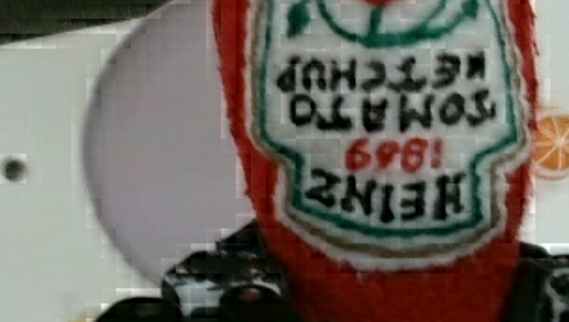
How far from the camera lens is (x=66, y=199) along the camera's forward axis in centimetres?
42.9

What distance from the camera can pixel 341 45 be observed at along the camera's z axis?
0.404 ft

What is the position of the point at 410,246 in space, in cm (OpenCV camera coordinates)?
(2.8, 1.9, 13.2)

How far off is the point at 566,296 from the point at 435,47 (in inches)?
2.28

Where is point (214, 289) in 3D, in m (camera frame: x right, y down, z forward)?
(-0.014, 0.025, 0.115)

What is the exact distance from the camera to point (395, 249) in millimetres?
132

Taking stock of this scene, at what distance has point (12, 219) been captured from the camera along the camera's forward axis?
1.401ft

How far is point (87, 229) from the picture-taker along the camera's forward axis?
0.432 metres

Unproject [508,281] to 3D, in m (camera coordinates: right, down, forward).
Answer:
(0.052, 0.028, 0.140)

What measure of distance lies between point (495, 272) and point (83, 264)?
36.1 centimetres

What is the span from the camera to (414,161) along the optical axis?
0.129m

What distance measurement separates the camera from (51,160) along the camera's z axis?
424 millimetres

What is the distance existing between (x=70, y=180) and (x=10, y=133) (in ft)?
0.184

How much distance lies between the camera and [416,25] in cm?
12.2

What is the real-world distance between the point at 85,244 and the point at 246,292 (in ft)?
1.166

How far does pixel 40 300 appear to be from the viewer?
434 millimetres
